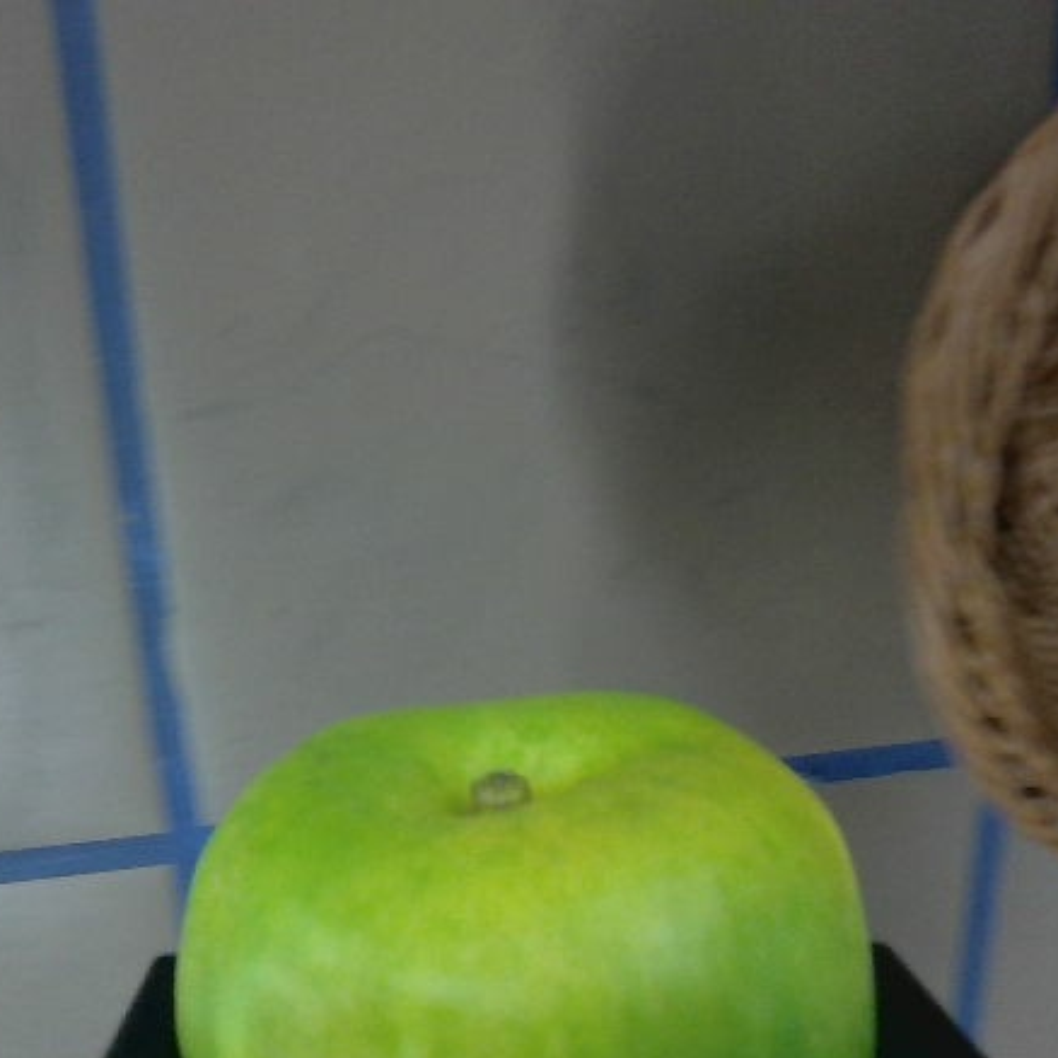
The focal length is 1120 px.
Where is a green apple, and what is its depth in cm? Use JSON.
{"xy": [549, 928], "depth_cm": 12.3}
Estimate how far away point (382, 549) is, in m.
0.291
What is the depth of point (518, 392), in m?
0.281
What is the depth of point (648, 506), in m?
0.295
